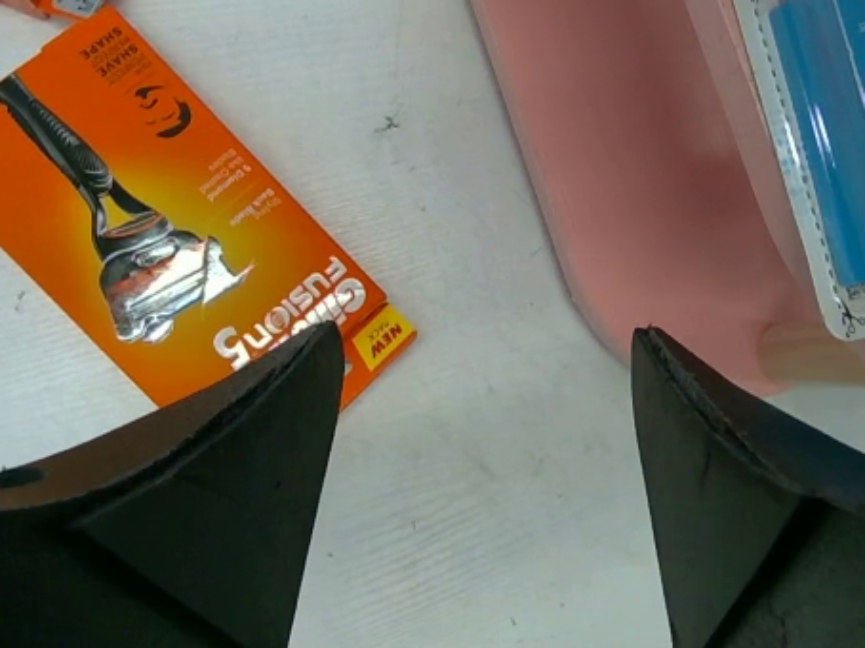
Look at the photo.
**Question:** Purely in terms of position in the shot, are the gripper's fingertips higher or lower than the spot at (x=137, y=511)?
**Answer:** The gripper's fingertips are higher in the shot.

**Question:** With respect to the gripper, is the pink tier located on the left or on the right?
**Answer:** Right, that's it.

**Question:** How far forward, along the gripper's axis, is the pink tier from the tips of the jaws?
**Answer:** Close to 24.0 centimetres.

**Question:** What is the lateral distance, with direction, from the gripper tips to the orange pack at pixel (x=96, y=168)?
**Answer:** 17.2 centimetres left to line up with the orange pack at pixel (x=96, y=168).

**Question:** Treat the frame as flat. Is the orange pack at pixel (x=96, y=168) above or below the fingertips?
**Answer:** In the frame, the orange pack at pixel (x=96, y=168) is above the fingertips.

